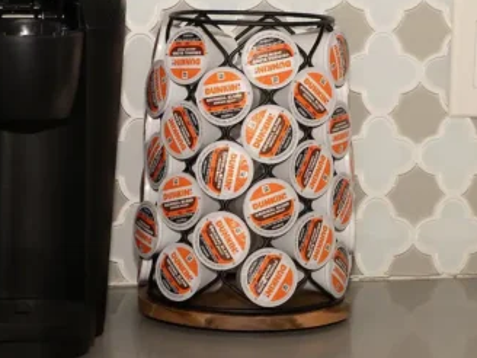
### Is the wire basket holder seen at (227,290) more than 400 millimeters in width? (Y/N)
N

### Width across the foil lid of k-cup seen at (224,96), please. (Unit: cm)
5.1 centimeters

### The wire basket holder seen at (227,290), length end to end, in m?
0.286 meters

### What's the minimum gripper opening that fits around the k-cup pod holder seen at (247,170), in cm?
18.1 centimeters

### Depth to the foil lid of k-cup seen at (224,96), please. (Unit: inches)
63.8 inches

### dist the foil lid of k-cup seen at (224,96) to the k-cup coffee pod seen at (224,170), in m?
0.065 meters

